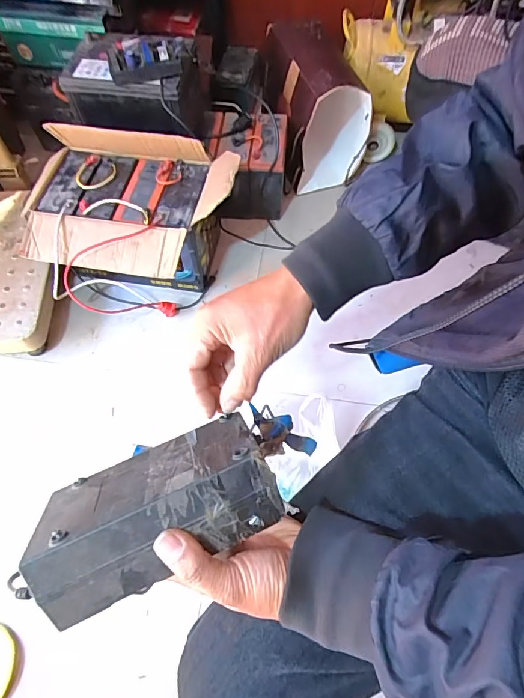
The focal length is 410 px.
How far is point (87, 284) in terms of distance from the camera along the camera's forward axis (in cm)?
88.1

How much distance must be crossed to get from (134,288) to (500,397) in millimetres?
798

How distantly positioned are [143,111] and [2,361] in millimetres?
575

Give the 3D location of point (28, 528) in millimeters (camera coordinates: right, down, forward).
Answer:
(-409, 314, 724)

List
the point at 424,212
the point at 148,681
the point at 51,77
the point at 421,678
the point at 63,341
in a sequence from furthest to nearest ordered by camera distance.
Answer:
the point at 51,77, the point at 63,341, the point at 148,681, the point at 424,212, the point at 421,678

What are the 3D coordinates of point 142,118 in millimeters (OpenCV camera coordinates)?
(-240, -461, 827)

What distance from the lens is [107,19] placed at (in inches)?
34.12

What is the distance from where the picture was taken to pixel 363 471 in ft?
1.205

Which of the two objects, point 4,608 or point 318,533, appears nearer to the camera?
point 318,533

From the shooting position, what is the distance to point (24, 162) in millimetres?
961

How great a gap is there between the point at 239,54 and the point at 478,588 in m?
1.350

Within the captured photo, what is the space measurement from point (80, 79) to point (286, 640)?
0.912 m

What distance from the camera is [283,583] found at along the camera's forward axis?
29.7 cm

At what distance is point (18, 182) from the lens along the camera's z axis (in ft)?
3.215

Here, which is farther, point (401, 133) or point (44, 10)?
point (401, 133)

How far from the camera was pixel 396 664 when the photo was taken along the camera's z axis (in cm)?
24.9

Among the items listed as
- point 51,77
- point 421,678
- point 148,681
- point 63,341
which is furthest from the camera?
point 51,77

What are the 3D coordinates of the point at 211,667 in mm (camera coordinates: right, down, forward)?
(-41, 261, 339)

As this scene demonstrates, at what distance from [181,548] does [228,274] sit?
2.482ft

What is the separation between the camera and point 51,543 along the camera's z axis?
0.917ft

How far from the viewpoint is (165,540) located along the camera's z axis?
0.282 m

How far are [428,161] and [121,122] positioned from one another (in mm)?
729

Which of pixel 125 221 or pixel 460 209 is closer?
pixel 460 209
